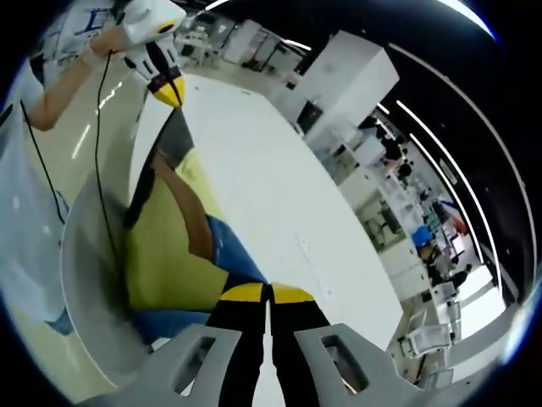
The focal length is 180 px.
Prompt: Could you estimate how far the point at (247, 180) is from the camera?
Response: 0.739 metres

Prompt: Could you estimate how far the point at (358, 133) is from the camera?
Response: 2.332 metres

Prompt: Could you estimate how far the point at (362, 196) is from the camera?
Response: 2.247 metres

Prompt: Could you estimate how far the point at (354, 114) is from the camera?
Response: 2.651 metres

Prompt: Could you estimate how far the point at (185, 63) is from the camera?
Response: 3.511 metres

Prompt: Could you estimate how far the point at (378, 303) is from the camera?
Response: 0.683 metres

